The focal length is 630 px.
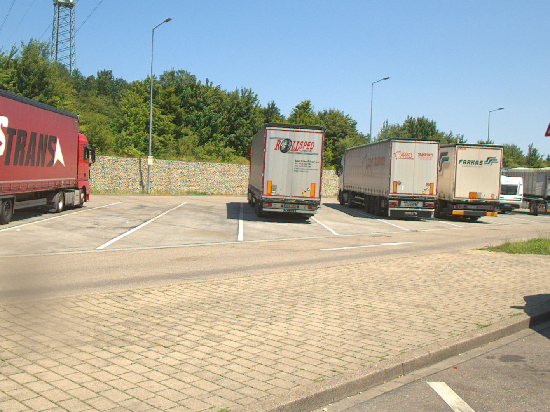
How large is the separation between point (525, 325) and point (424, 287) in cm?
216

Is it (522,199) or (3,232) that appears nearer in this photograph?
(3,232)

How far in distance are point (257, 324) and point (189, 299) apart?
137 centimetres

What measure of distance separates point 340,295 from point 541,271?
5194mm

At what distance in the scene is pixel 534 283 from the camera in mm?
10190

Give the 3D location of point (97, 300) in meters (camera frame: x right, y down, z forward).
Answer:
(-2.11, 1.07, 7.40)

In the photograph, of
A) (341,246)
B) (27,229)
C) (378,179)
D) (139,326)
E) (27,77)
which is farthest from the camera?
(27,77)

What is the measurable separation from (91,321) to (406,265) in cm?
702

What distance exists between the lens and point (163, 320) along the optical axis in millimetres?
6590

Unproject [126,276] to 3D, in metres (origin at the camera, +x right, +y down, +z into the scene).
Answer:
(-2.47, 1.12, 10.38)

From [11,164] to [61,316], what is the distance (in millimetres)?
14947

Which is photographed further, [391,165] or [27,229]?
[391,165]

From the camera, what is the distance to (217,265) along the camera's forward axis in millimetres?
12191

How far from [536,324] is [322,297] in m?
2.58

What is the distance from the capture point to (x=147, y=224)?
22633 millimetres

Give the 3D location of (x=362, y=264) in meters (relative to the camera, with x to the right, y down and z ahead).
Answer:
(1.63, 1.03, 11.73)

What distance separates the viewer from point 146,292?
8.01 m

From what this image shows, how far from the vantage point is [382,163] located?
111ft

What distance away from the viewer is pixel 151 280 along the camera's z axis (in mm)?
10101

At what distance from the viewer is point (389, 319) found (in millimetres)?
7111

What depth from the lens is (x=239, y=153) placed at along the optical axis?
2320 inches

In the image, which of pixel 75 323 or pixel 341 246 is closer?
pixel 75 323

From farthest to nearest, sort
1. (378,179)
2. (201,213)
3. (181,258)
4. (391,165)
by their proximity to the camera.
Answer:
(378,179), (391,165), (201,213), (181,258)
